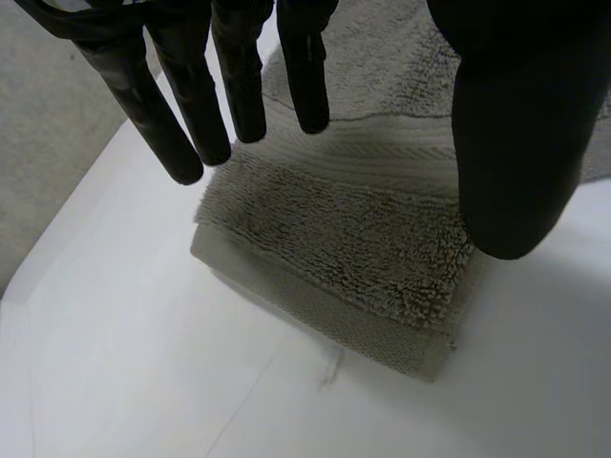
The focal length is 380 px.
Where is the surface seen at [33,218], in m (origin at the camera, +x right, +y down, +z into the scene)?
(-0.409, -0.021, 0.558)

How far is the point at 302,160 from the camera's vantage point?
0.636 feet

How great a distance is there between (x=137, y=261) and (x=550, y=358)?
0.274 metres

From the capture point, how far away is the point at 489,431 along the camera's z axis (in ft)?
0.338

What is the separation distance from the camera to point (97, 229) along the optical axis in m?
0.395

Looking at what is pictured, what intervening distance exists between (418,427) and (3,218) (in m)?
0.639

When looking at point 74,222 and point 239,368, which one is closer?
point 239,368

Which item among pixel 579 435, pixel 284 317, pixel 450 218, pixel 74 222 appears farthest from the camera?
pixel 74 222

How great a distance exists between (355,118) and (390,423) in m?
0.134

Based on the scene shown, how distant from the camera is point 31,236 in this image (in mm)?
563

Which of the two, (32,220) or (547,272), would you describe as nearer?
(547,272)

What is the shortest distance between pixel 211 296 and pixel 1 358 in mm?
350

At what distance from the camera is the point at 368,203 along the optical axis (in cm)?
16.2

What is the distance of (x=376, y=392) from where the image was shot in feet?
0.418

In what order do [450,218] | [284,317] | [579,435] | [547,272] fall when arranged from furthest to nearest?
[284,317]
[450,218]
[547,272]
[579,435]

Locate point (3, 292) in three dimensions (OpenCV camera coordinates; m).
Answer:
(-0.451, 0.090, 0.553)

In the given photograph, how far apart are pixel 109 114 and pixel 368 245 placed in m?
0.562

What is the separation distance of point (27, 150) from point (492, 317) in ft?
2.065

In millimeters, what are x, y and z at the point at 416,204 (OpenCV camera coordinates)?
(44, -11, 149)

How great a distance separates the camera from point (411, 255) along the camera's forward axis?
139mm

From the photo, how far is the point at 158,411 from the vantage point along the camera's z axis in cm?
19.3

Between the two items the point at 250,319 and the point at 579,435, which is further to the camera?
the point at 250,319

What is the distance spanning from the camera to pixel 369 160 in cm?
17.1
